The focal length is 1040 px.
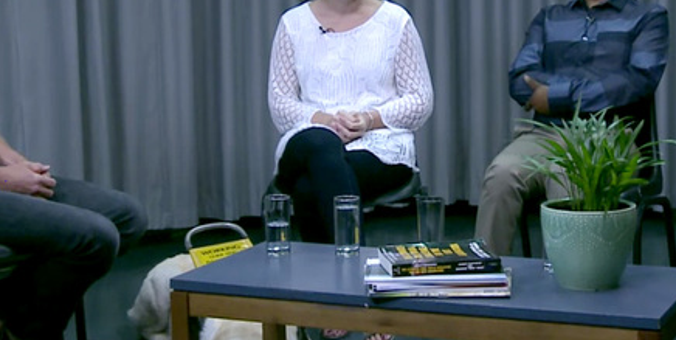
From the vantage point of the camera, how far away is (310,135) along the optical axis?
2.83m

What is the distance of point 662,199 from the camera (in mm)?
2788

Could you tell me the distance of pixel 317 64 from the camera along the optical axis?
119 inches

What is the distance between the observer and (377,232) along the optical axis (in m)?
4.28

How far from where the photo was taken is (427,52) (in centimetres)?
462

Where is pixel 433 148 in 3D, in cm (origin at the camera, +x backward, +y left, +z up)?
(-465, -43, 10)

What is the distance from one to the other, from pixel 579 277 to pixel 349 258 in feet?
1.73

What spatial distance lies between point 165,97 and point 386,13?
1501 millimetres

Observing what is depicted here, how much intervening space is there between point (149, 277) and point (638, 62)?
1496 mm

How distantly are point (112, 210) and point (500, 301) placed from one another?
1.21m

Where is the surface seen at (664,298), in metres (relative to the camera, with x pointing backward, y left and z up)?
(-1.72, -0.54, -0.21)

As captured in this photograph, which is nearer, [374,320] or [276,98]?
[374,320]

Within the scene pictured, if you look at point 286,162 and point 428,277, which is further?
point 286,162

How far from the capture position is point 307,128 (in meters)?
2.87

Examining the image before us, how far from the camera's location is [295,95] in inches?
122

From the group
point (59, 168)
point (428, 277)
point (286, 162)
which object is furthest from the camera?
point (59, 168)

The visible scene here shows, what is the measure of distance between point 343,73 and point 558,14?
0.74 metres

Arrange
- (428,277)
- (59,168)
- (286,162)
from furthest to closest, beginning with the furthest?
(59,168) → (286,162) → (428,277)

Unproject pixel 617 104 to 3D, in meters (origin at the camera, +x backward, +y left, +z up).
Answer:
(-2.94, -0.80, 0.19)

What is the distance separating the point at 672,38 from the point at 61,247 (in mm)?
2834

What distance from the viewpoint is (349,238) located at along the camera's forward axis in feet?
7.12

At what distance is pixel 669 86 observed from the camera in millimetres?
4284

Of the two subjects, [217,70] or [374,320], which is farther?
[217,70]
